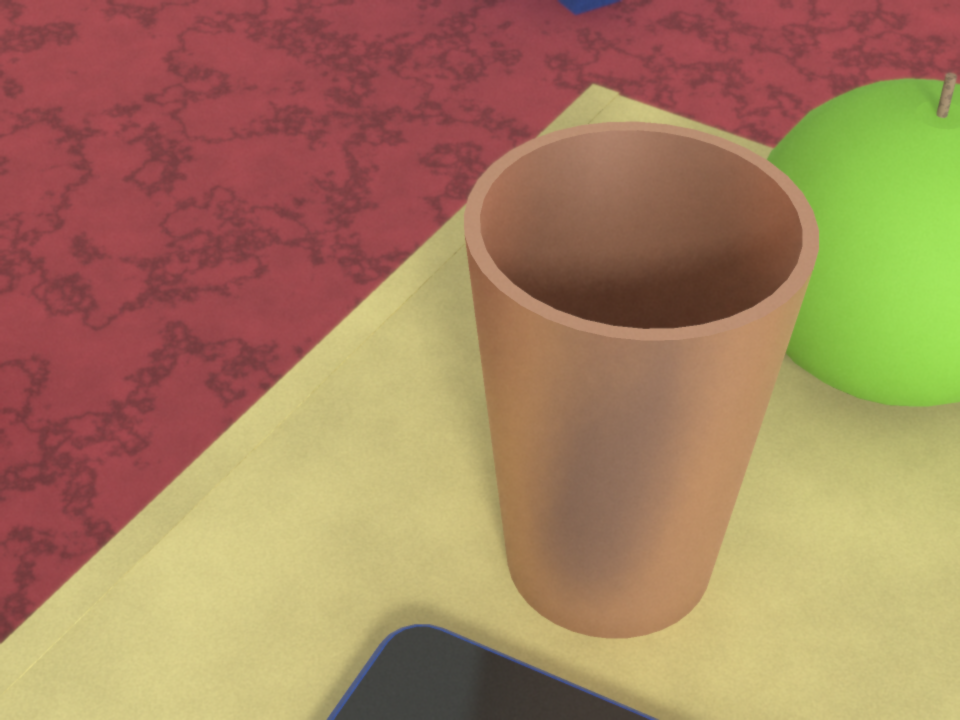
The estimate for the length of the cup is 4.2 in.
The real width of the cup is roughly 2.3 in.
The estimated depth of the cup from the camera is 11.3 in.
